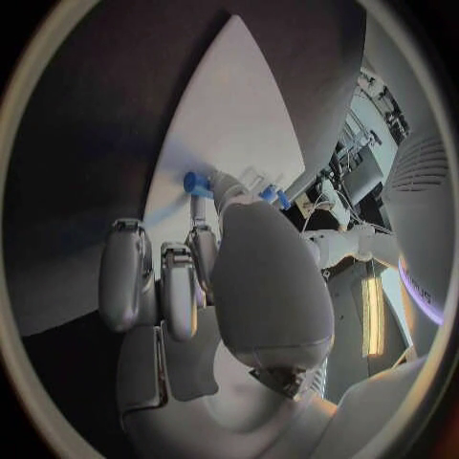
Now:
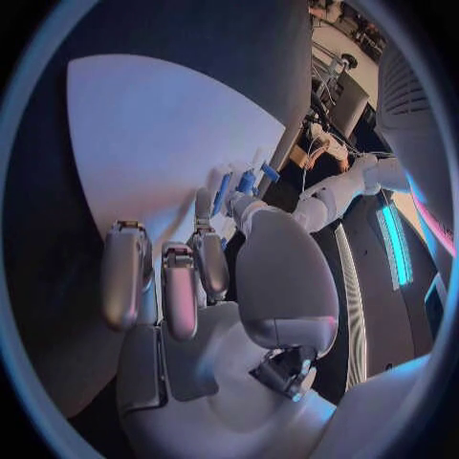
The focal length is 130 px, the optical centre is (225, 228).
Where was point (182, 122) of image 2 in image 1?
[254, 114]
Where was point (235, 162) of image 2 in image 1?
[266, 172]
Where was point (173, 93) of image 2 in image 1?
[261, 91]
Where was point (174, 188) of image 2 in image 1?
[224, 159]
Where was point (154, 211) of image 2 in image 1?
[203, 166]
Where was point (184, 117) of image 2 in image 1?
[257, 112]
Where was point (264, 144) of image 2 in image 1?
[287, 173]
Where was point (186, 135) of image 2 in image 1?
[252, 125]
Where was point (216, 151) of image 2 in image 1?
[259, 153]
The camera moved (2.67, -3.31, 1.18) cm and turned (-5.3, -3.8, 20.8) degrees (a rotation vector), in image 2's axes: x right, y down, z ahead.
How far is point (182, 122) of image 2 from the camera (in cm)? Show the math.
Match in image 1: (254, 114)
Lens distortion: too large to triangulate
Depth ≈ 6.8 cm
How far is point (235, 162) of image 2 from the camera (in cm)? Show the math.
Match in image 1: (266, 172)
Lens distortion: too large to triangulate
Depth ≈ 15.7 cm
